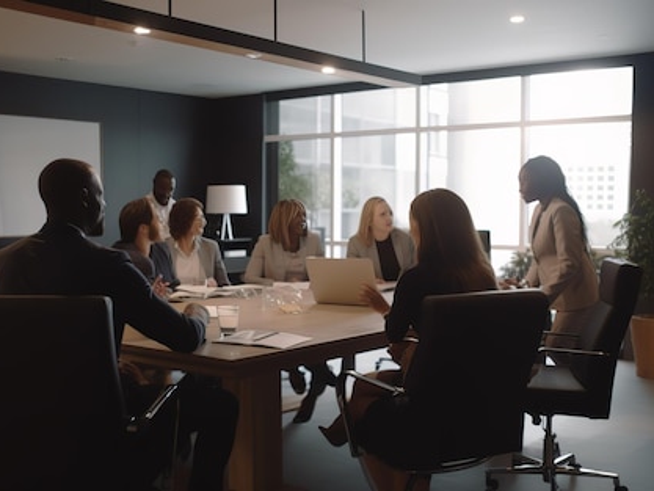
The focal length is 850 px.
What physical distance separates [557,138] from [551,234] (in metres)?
4.07

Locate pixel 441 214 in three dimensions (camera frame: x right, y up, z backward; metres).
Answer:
(0.38, 0.11, -2.89)

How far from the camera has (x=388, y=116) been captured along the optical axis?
365 inches

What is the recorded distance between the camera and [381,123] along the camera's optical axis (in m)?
9.32

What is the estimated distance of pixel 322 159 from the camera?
32.3ft

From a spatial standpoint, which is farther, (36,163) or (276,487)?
(36,163)

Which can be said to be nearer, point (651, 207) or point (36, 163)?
point (651, 207)

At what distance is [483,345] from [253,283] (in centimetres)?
278

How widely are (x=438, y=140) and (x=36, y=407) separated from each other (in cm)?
716

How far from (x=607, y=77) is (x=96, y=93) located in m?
5.24

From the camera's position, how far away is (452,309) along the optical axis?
251cm

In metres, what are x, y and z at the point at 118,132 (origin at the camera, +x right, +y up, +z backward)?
(-2.35, 1.27, -9.43)

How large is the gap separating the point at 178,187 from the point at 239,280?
1744mm

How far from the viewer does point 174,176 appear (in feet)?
33.1

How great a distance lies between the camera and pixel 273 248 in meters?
5.26

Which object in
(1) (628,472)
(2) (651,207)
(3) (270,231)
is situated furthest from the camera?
(2) (651,207)

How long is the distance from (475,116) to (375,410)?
6.25 m

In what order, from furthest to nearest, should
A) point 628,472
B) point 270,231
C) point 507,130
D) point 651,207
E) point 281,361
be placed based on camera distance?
point 507,130 → point 651,207 → point 270,231 → point 628,472 → point 281,361

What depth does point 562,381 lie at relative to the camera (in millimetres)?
3529

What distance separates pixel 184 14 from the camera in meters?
5.66

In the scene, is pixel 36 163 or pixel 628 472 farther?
pixel 36 163

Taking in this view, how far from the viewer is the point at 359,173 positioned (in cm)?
956

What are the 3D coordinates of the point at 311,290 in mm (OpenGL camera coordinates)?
(-87, -248, -4641)
